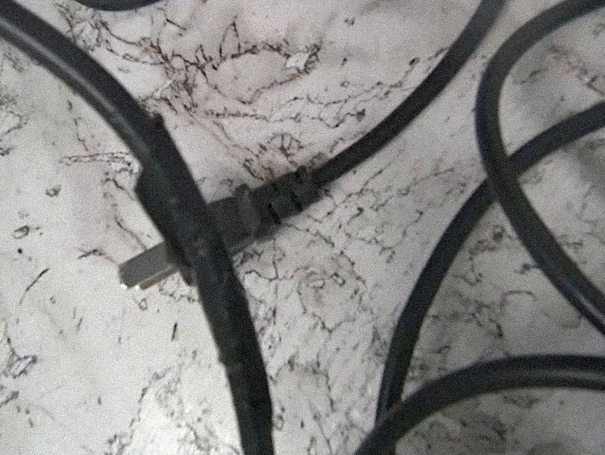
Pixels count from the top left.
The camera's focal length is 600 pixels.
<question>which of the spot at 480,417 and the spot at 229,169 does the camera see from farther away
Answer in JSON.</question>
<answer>{"result": "spot at 229,169"}</answer>
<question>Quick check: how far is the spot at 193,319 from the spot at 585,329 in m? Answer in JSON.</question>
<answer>{"result_m": 0.099}</answer>
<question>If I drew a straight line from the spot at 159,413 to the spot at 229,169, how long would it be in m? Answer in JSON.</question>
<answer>{"result_m": 0.067}</answer>
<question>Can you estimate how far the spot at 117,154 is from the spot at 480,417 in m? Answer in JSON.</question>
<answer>{"result_m": 0.123}</answer>
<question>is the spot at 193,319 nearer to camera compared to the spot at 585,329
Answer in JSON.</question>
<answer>{"result": false}</answer>
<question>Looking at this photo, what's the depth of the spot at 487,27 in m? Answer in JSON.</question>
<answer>{"result_m": 0.152}</answer>
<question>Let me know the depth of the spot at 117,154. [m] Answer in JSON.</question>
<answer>{"result_m": 0.183}</answer>
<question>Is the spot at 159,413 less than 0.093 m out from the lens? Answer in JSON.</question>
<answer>{"result": false}</answer>
